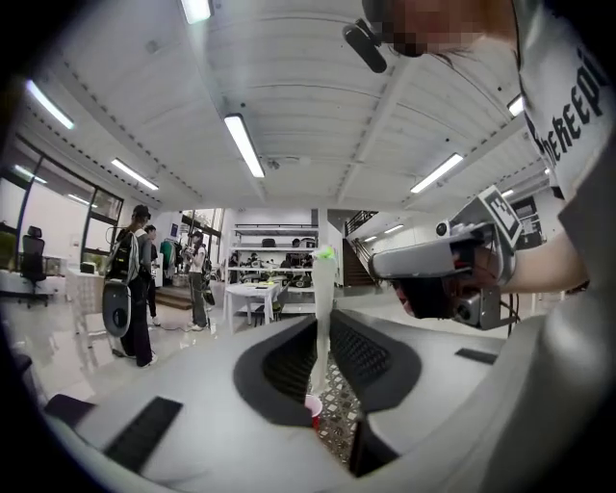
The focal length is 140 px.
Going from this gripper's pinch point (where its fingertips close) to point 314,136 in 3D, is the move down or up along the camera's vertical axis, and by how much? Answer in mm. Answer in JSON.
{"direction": "up", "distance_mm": 1486}

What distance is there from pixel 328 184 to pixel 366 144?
1171mm

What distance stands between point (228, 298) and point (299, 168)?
2232 mm

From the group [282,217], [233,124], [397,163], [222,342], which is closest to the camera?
[222,342]

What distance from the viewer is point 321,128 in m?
1.565

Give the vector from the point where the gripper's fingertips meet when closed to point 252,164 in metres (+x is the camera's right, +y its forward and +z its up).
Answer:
(-0.871, 1.623, 1.128)

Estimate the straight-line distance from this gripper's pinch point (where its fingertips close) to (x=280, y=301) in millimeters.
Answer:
1880

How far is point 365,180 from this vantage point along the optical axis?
2.582 meters

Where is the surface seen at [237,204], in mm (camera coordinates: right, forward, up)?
(-1807, 3018, 887)

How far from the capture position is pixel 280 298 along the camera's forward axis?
179.0cm

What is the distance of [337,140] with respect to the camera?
174.4 cm

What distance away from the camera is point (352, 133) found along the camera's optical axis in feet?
5.300

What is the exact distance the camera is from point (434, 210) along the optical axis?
317.8 centimetres

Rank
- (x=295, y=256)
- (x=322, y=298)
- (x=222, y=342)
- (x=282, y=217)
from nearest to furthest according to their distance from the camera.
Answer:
(x=222, y=342)
(x=322, y=298)
(x=295, y=256)
(x=282, y=217)

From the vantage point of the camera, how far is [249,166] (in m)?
1.761

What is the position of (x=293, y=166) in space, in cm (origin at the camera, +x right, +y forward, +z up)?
(-38.9, 224.2, 129.3)

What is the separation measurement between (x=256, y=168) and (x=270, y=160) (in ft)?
1.100

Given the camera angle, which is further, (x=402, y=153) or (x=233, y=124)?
(x=402, y=153)

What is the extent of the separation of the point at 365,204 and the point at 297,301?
8.492 ft

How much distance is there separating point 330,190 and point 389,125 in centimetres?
167.7

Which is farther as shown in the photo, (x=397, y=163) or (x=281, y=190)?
(x=281, y=190)

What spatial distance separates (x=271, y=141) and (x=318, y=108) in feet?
2.557

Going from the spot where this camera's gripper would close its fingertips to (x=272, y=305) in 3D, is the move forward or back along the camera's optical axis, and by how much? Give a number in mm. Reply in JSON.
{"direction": "forward", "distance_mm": 1599}

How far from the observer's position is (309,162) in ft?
7.012

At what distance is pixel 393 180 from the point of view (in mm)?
2514

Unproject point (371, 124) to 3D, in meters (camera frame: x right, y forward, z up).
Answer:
(0.674, 1.432, 1.467)

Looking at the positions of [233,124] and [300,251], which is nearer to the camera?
[233,124]
